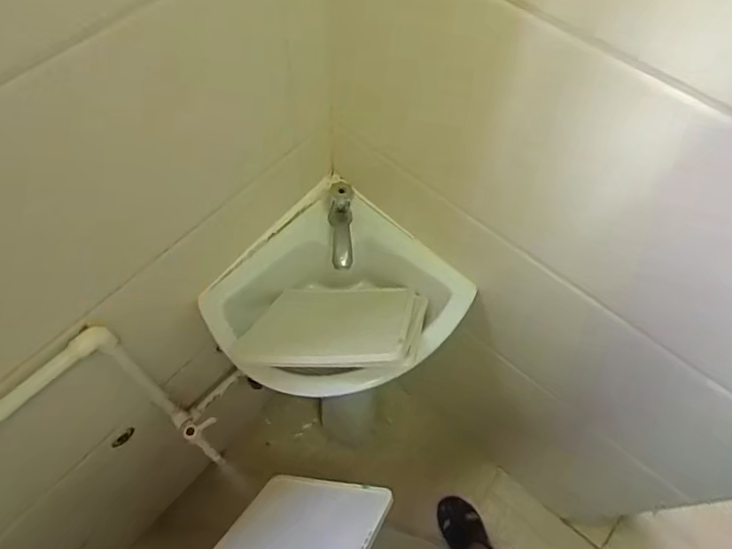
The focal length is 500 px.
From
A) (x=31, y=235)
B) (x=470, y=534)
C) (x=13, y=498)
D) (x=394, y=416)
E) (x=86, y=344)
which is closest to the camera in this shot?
(x=31, y=235)

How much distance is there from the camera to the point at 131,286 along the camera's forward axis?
2.250 feet

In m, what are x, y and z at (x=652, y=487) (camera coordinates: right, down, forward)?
(0.540, 0.401, 0.949)

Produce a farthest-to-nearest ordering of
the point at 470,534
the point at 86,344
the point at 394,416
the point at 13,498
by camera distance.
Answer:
1. the point at 394,416
2. the point at 470,534
3. the point at 13,498
4. the point at 86,344

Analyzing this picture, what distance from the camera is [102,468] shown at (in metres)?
0.864

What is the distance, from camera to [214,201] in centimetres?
76.4

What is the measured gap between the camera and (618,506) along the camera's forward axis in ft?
3.334

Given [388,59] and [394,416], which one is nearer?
[388,59]

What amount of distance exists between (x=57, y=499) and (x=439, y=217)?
862 mm

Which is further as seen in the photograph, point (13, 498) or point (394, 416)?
point (394, 416)

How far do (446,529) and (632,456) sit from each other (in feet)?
1.722

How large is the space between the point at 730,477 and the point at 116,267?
3.355 feet

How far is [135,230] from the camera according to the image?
68.4 centimetres

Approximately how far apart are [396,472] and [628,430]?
63.0 cm

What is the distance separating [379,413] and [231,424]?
0.409 m

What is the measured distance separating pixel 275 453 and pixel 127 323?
790 millimetres

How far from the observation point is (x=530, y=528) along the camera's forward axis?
1.336m

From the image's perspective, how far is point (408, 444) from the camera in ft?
4.569

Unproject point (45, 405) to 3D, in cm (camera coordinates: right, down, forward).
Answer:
(-40.2, 16.4, 63.2)

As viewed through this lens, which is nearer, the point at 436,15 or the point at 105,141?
the point at 105,141

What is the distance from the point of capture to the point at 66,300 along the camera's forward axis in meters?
0.620

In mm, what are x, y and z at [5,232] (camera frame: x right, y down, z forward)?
(-358, -42, 501)

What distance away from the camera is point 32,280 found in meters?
0.560
